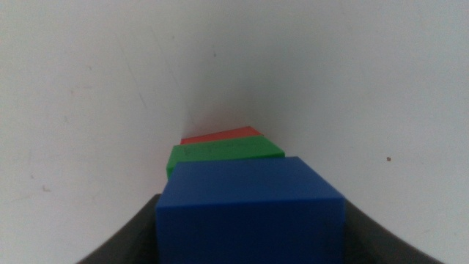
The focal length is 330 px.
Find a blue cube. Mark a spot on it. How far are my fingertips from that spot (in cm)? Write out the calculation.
Where the fingertips would meet: at (245, 218), depth ≈ 11.9 cm
Blue cube: at (250, 211), depth ≈ 9.6 cm
Forward = object depth - fingertip depth = 9.6 - 11.9 = -2.3 cm
Right of the fingertips ≈ 0.1 cm
Down from the fingertips ≈ -0.8 cm
Total distance = √(forward² + right² + down²) = √((-2.3)² + 0.1² + (-0.8)²) = 2.4 cm
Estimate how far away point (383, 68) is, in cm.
24.4
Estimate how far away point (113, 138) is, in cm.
22.7
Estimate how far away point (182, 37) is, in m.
0.22
